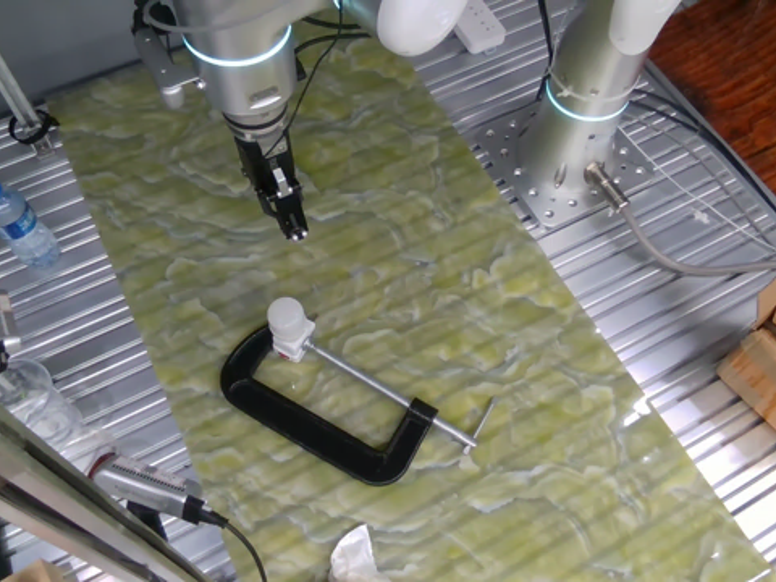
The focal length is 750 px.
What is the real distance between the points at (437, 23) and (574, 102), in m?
0.473
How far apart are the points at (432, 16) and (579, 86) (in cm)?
46.3
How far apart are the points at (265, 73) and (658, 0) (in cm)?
49.9
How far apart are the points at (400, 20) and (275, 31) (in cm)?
12.6
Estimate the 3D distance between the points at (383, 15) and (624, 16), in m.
0.410
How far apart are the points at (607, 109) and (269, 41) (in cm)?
57.0
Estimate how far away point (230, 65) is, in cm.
68.8
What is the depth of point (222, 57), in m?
0.670
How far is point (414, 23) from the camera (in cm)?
62.1
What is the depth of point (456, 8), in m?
0.648
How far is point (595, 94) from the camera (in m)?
1.037
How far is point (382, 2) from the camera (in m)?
0.614
